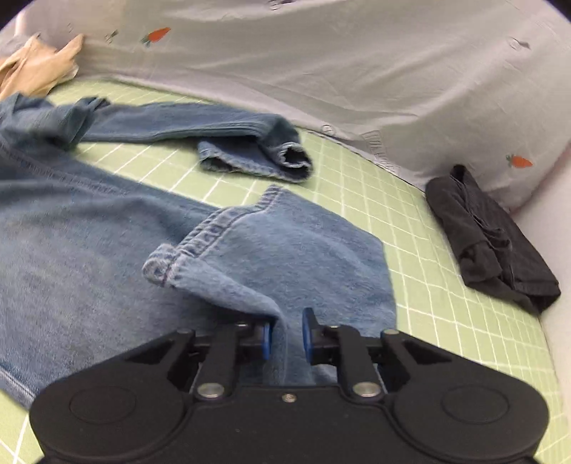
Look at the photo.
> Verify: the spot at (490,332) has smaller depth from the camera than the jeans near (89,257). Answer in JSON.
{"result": false}
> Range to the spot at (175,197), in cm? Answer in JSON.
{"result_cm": 24.5}
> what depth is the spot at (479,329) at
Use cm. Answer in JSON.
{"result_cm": 27.7}
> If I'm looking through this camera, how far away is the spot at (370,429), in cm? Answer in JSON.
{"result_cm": 4.3}
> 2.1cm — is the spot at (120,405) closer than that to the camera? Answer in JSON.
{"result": false}
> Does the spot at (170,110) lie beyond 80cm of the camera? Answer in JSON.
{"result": false}
